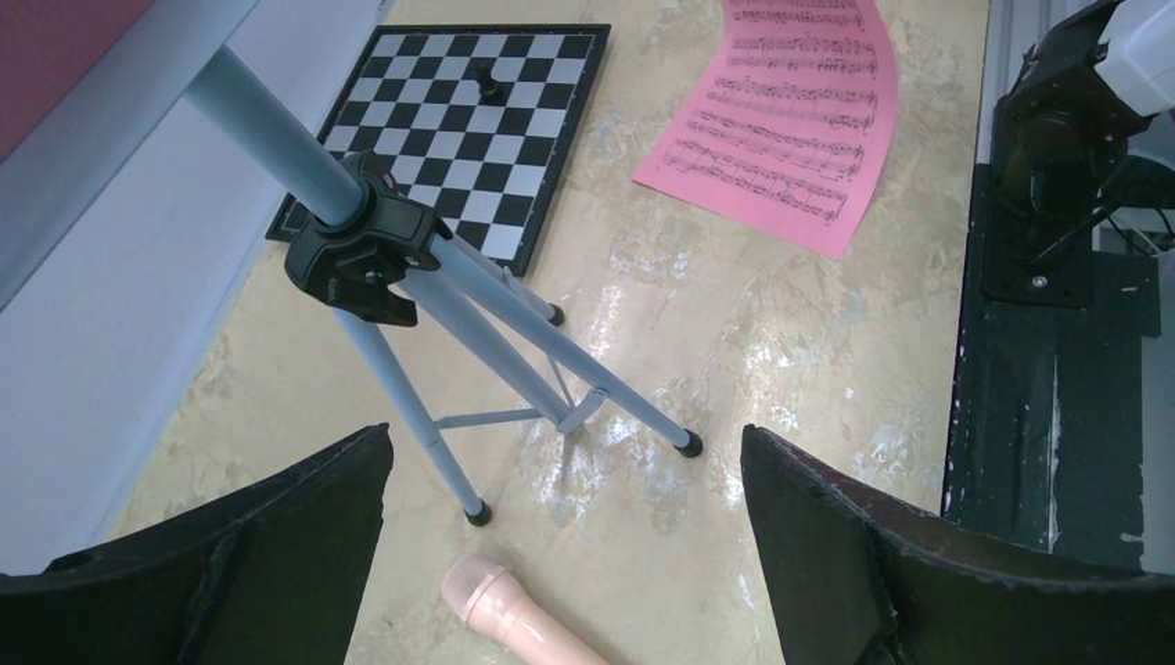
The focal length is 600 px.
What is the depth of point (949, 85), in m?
0.547
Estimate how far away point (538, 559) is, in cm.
46.7
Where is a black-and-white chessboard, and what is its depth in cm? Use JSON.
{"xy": [475, 151], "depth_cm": 62.3}
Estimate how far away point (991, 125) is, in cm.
52.0
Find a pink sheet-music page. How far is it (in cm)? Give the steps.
Location: (769, 153)
Edges: (705, 72), (889, 143)
Apparent size = √((889 - 705)² + (143 - 72)²) = 197 px
Real size ≈ 19.7 cm
Distance = focal length × real size / apparent size = 600 × 19.7 / 197 = 60.0 cm
